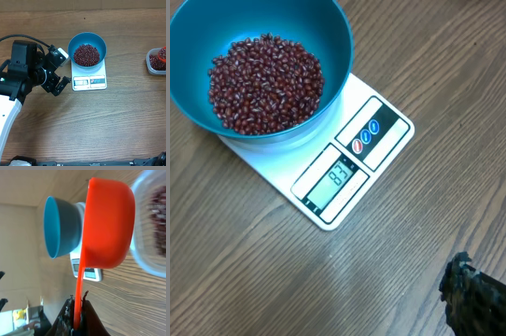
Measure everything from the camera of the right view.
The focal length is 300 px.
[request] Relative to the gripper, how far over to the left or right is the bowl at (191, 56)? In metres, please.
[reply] 0.11m to the left
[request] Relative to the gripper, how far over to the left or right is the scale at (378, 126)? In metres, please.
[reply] 0.08m to the right
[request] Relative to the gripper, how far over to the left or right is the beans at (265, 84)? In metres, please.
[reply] 0.04m to the left
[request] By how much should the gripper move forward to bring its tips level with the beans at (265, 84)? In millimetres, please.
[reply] 244mm
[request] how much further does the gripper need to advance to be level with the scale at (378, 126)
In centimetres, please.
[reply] 24cm
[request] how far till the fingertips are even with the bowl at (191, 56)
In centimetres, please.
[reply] 24cm
